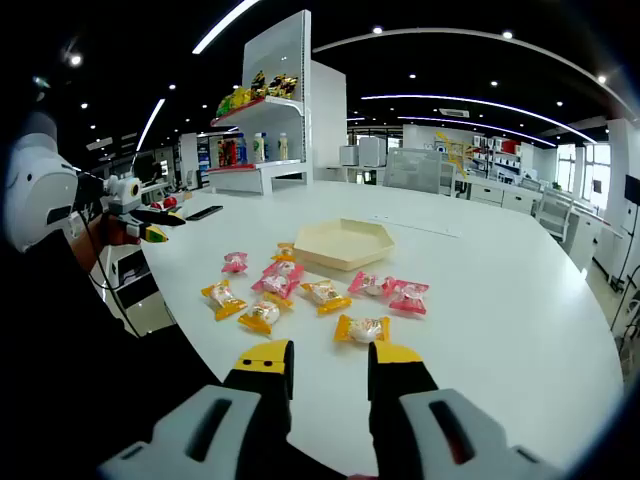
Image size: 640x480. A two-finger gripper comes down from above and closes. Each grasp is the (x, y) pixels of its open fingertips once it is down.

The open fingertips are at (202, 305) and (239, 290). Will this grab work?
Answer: Yes

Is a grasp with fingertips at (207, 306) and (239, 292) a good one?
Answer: Yes

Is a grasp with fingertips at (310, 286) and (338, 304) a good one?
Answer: No

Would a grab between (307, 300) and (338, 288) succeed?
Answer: Yes

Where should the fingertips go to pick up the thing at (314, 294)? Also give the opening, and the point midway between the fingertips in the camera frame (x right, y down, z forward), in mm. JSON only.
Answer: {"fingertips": [[307, 302], [340, 290]], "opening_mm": 55, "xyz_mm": [-6, 82, 303]}

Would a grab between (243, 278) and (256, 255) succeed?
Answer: No

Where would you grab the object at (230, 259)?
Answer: [[213, 272], [256, 264]]

